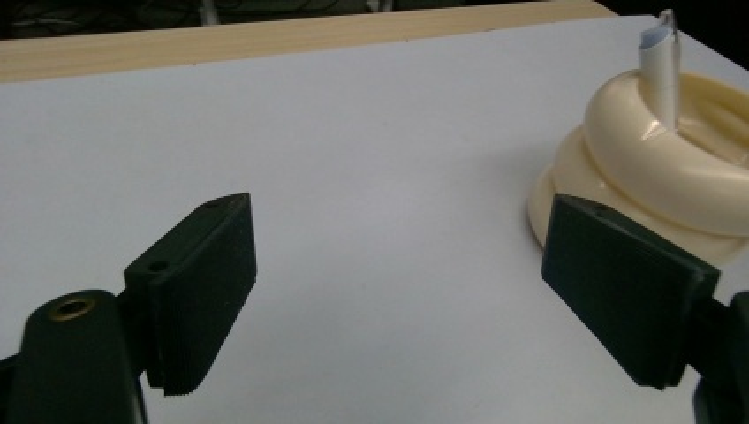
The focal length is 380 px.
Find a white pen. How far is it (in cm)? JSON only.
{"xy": [659, 39], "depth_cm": 17.6}
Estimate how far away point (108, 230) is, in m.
0.198
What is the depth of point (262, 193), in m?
0.232
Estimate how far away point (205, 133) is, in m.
0.255
